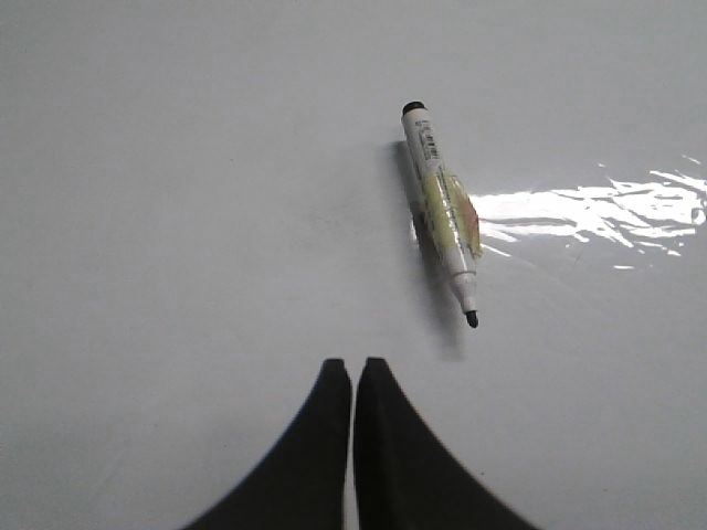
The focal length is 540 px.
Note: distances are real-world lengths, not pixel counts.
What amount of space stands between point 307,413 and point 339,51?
31.3 centimetres

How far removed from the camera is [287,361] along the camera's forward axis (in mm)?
273

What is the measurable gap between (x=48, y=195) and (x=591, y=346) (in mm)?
308

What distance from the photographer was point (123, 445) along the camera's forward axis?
25.7 cm

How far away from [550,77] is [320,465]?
13.04 inches

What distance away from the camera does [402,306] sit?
0.28 meters

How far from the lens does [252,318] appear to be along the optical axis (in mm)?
283

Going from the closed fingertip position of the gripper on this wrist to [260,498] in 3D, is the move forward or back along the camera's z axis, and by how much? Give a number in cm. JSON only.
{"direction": "back", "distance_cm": 5.0}

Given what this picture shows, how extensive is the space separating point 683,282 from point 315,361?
19.7 centimetres

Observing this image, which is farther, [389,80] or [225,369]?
[389,80]

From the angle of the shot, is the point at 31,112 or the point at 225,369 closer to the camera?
the point at 225,369

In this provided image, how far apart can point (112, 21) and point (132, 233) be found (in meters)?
0.17

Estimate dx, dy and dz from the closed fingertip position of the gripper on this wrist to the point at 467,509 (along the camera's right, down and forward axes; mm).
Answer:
(14, -1, -51)

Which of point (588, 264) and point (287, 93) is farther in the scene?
point (287, 93)

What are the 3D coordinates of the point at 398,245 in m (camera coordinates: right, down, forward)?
(0.024, 0.001, 0.300)

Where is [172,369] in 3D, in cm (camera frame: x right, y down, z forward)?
(-9.0, 6.3, 27.2)

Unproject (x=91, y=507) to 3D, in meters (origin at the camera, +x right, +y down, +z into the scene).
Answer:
(-0.117, 0.118, 0.245)

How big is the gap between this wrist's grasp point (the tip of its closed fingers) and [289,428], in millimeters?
35

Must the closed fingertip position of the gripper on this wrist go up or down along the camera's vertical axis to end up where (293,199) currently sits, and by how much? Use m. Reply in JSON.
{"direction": "up", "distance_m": 0.058}

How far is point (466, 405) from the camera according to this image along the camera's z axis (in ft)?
0.86

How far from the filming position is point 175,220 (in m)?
0.31

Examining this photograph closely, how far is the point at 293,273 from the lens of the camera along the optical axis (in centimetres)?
29.4

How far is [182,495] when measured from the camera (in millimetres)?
247

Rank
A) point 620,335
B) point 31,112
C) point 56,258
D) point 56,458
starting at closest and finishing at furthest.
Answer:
point 56,458 → point 620,335 → point 56,258 → point 31,112

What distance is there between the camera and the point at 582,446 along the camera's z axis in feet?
0.84

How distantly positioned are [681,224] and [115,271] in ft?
1.01

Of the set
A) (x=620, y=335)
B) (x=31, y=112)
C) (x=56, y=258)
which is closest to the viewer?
(x=620, y=335)
